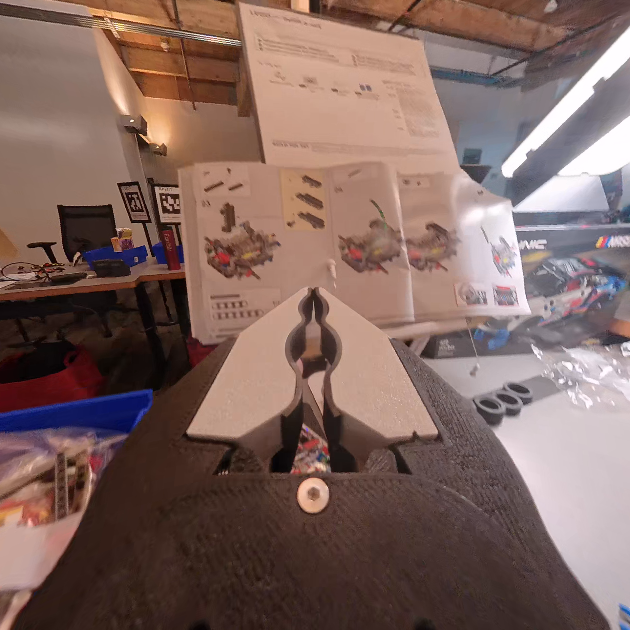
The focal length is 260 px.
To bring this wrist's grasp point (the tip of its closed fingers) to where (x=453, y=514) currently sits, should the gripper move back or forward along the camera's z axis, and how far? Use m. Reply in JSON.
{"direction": "back", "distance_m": 0.105}

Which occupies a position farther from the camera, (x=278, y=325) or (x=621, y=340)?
(x=621, y=340)

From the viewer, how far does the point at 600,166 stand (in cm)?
49.3

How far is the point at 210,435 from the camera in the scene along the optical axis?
64 mm

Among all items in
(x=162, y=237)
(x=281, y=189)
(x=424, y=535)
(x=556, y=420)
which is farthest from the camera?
(x=162, y=237)

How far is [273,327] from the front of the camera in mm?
102

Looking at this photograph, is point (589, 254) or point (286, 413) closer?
point (286, 413)

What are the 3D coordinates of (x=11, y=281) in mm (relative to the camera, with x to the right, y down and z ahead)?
(-1528, -171, 1332)

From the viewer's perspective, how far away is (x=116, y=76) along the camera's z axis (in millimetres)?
3628

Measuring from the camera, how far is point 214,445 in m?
0.063

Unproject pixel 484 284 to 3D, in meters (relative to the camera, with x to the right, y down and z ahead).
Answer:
(0.227, -0.041, 0.354)

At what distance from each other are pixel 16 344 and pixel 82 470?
3030 millimetres

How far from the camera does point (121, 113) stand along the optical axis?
3.576m

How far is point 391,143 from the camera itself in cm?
35.9

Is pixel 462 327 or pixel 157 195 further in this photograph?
pixel 157 195

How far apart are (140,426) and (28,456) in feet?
0.924

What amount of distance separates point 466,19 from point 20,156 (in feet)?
19.096

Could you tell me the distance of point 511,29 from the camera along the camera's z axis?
147.11 inches

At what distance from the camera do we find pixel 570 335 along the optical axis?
1.850 ft

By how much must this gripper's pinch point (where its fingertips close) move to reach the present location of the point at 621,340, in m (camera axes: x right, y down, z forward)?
(0.703, 0.073, 0.453)

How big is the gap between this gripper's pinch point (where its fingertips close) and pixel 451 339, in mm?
489

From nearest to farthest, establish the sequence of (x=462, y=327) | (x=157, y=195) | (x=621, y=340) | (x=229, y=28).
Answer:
(x=462, y=327), (x=621, y=340), (x=157, y=195), (x=229, y=28)

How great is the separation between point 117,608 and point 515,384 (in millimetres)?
570

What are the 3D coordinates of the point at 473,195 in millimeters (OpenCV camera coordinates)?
(222, -168, 371)

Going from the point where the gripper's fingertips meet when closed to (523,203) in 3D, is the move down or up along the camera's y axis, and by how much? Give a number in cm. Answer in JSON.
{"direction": "up", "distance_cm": 20.2}

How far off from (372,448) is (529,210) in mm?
647

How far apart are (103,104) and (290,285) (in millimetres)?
4674
